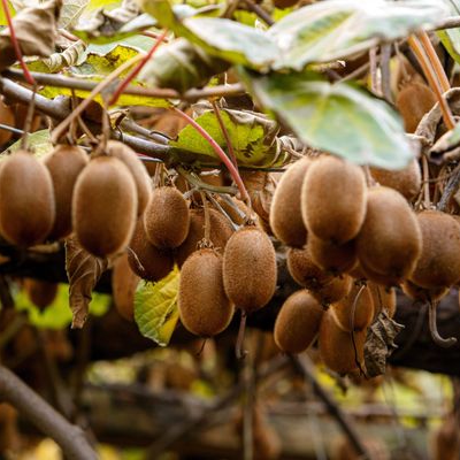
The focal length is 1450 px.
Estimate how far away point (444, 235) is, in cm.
93.5
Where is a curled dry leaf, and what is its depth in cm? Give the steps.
Location: (82, 278)
Endpoints: (76, 238), (79, 328)
Size in the image = √((79 - 76)² + (328 - 238)²) = 90 px
Physical size ≈ 7.0 cm
Depth = focal length · physical size / size in the image = 1450 · 7.0 / 90 = 112.8 cm
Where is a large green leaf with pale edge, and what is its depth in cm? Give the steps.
Location: (336, 117)
Endpoints: (242, 74), (414, 154)
Size in the image = √((414 - 242)² + (154 - 74)²) = 190 px
Physical size ≈ 11.0 cm
Depth = focal length · physical size / size in the image = 1450 · 11.0 / 190 = 83.9 cm
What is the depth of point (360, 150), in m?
0.808
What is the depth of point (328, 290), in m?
1.044
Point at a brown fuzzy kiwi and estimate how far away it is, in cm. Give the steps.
Location: (105, 206)
Endpoints: (102, 255), (107, 156)
Size in the image = √((107 - 102)² + (255 - 156)²) = 99 px
Physical size ≈ 5.9 cm
Depth = focal length · physical size / size in the image = 1450 · 5.9 / 99 = 86.4 cm
